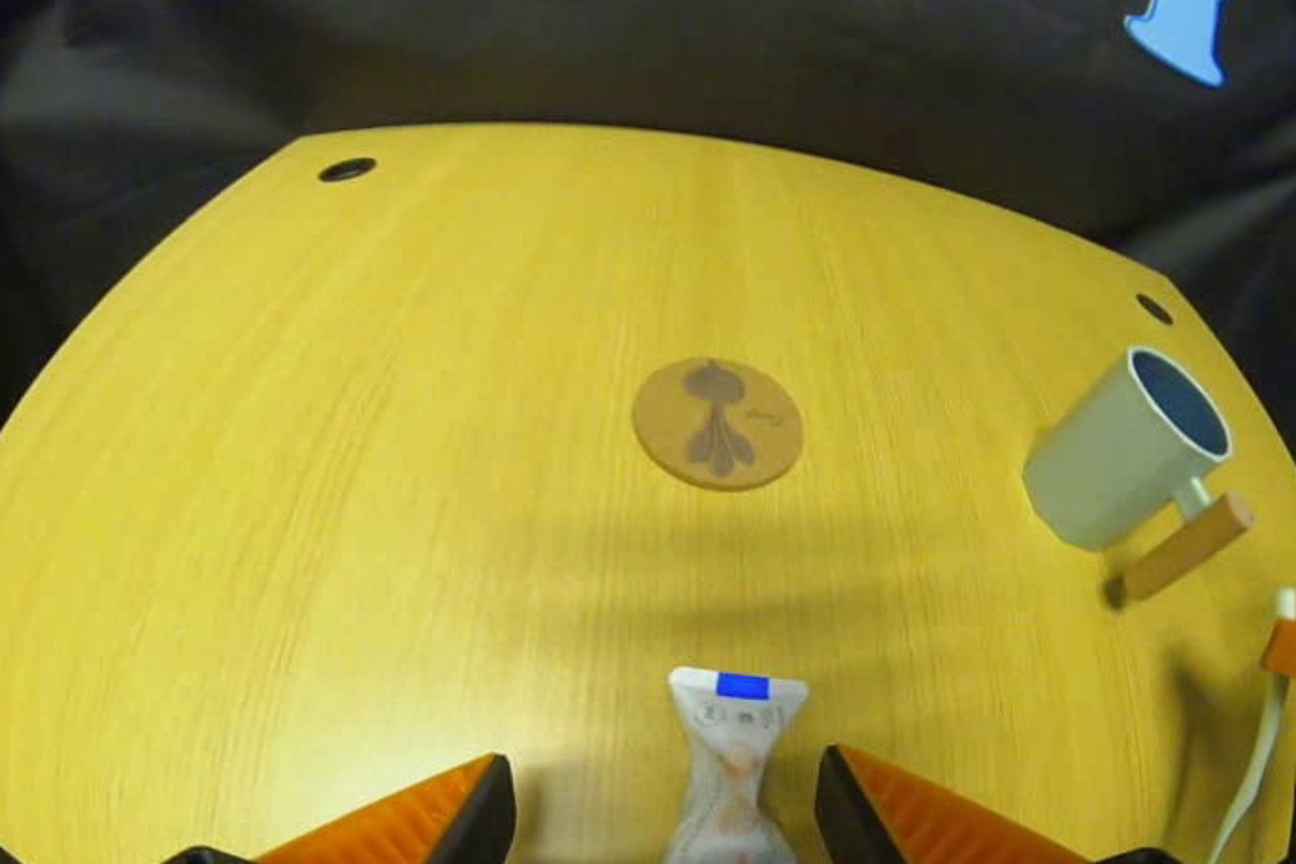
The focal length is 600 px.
<question>Sharing only one half of the picture, right or left, which half would mostly leave out the cup?</question>
<answer>left</answer>
<question>Pushing the cup from its left side in the image, would it travel toward the middle or the edge of the photo?</question>
<answer>the edge</answer>
